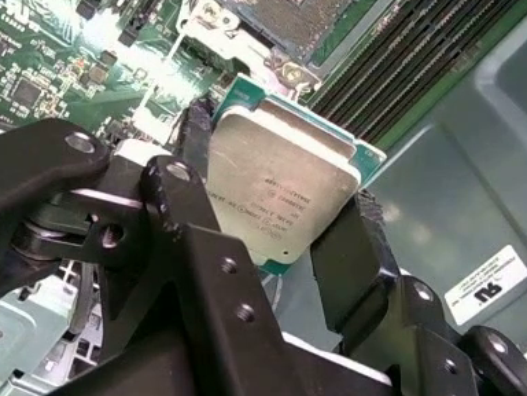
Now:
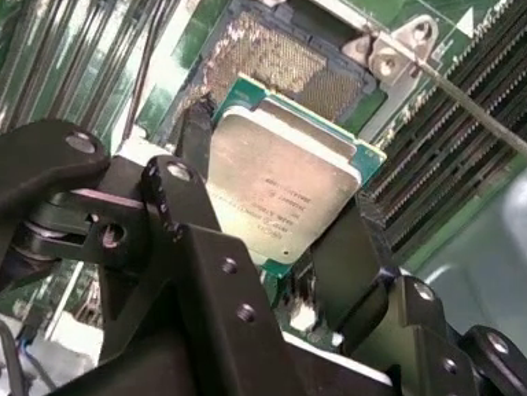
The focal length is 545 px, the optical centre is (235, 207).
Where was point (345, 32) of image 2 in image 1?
out of view
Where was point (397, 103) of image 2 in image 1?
out of view
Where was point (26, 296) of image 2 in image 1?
hidden
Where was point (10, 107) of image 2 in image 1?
out of view
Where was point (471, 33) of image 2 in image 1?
out of view
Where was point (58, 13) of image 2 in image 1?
out of view
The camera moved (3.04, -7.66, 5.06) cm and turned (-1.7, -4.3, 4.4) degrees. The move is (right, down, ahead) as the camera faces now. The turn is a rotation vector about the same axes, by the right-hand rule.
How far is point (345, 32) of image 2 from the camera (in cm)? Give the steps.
In image 1: out of view, so can't triangulate
Estimated depth ≈ 16.1 cm
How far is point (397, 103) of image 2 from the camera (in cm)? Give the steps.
In image 1: out of view, so can't triangulate
Estimated depth ≈ 17.4 cm
